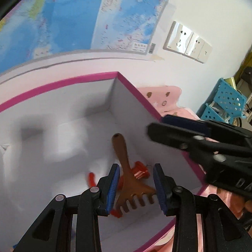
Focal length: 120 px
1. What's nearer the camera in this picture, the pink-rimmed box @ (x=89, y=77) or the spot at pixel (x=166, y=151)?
the spot at pixel (x=166, y=151)
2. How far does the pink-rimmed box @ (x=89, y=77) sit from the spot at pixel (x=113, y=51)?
roughly 7.5 centimetres
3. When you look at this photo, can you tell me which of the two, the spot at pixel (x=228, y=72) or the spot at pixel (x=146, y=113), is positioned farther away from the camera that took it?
the spot at pixel (x=228, y=72)
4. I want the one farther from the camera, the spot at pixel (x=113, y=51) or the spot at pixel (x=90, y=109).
the spot at pixel (x=90, y=109)
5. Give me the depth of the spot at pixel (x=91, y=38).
roughly 16.2 centimetres
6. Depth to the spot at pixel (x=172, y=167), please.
roughly 16.0 centimetres
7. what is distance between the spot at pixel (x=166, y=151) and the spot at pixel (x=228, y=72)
roughly 80.6 centimetres
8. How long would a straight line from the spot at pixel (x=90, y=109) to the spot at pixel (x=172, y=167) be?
roughly 19.8 centimetres
